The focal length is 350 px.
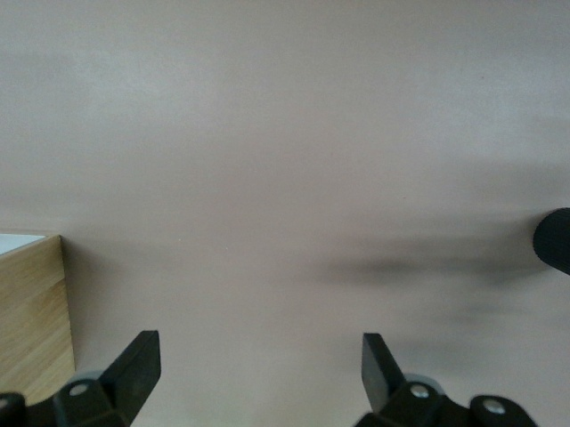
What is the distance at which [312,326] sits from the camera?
1.908 feet

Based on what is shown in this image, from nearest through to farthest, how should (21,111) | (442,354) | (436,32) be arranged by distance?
(436,32) < (21,111) < (442,354)

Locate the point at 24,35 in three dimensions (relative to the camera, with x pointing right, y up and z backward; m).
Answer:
(-0.375, 0.257, -0.489)

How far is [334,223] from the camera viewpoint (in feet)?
1.78

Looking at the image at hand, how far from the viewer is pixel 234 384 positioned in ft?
2.00

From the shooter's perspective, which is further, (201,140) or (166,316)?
(166,316)

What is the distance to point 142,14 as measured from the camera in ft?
1.57

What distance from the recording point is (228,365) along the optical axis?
0.60 meters

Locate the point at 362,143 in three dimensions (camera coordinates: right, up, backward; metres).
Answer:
(0.113, 0.106, -0.514)

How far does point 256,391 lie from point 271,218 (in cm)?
32.0

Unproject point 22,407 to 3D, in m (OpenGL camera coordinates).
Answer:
(-0.075, -0.055, -0.098)

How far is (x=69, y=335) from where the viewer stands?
592 mm

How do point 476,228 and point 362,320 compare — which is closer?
point 476,228

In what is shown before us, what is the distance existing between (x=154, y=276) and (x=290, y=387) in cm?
30.8

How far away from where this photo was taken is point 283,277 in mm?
563

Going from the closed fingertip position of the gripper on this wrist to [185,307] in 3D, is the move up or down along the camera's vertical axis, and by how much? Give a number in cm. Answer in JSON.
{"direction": "down", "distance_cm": 9.6}

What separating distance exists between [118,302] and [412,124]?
0.55 meters

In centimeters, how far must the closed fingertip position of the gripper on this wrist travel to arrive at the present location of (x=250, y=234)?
38.8

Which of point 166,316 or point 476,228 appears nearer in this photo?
point 476,228

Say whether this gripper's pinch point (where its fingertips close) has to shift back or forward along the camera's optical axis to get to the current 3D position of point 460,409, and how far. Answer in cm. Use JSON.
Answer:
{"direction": "back", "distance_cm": 6.0}

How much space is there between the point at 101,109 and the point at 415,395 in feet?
1.82

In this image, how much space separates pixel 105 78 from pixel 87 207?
0.20 metres

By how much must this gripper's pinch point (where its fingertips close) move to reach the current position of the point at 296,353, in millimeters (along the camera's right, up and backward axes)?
(26, -180, -430)

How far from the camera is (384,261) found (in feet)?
1.82

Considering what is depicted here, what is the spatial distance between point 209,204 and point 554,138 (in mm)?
528

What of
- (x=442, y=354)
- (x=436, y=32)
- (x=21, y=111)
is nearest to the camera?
(x=436, y=32)

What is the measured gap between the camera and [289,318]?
57.9 centimetres
